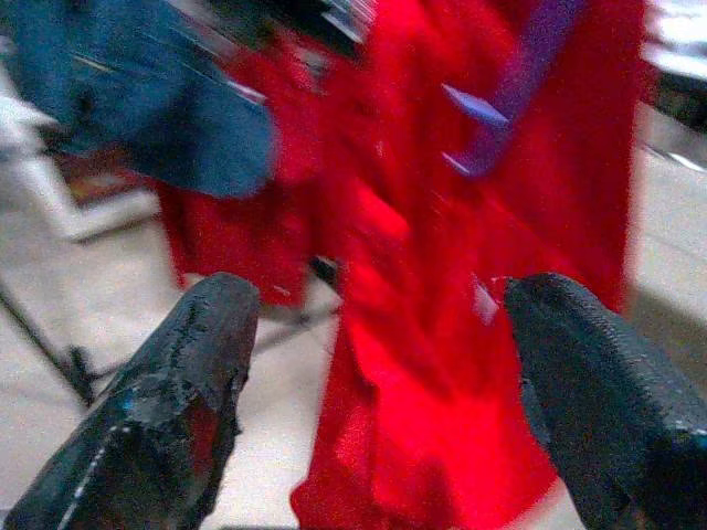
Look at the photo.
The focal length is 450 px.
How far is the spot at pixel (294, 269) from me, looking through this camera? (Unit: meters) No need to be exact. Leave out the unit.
0.93

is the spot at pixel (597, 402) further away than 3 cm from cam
yes

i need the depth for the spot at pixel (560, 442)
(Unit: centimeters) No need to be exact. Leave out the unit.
8

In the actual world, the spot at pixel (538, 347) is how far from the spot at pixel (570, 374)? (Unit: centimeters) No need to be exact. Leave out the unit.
1

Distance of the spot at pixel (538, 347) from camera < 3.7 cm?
no

